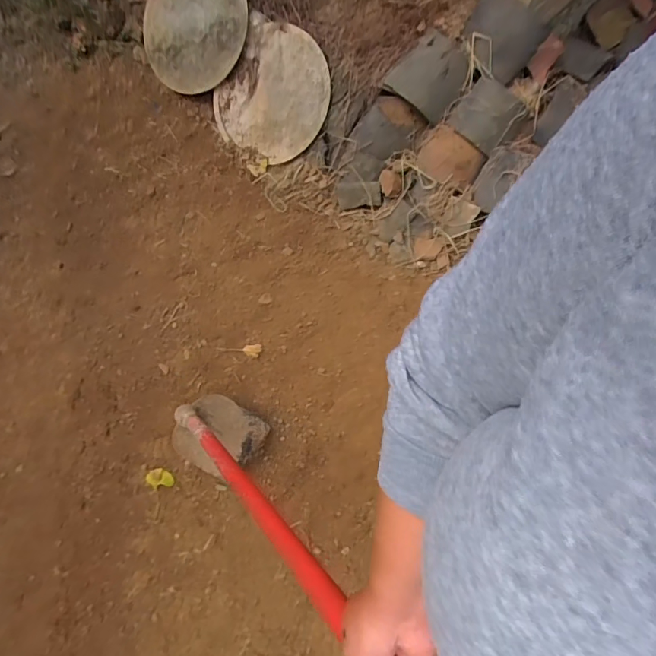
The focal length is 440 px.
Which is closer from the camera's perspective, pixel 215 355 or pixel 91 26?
pixel 215 355

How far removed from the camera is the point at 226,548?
1.062 metres

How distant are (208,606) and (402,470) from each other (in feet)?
3.024

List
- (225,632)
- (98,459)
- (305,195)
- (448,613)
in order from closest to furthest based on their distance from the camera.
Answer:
(448,613), (225,632), (98,459), (305,195)

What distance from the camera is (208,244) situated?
1.261 metres

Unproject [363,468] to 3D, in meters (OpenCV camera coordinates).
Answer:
(0.091, 0.349, 1.110)

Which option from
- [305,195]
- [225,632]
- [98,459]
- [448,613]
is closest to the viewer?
[448,613]

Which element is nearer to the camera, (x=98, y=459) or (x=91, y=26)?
(x=98, y=459)

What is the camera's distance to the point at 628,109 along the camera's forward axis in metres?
0.136

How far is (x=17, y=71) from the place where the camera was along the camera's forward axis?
1484 millimetres

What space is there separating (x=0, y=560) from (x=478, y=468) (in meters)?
1.397

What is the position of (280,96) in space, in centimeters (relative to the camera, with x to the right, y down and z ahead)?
(-13.6, -66.6, 126.0)

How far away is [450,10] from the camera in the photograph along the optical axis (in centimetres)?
110.0

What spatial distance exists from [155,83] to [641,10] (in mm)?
1498

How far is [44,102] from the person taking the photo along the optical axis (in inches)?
56.75

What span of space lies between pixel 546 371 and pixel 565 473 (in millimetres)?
35

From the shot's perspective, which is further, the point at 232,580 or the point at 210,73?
the point at 210,73

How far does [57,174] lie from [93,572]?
1.099m

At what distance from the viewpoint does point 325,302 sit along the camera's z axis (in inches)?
47.85

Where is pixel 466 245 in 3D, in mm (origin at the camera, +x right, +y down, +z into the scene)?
(384, -228, 1197)

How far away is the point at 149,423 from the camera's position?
114.4cm

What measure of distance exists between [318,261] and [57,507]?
930 millimetres

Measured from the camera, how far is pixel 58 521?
1161 millimetres
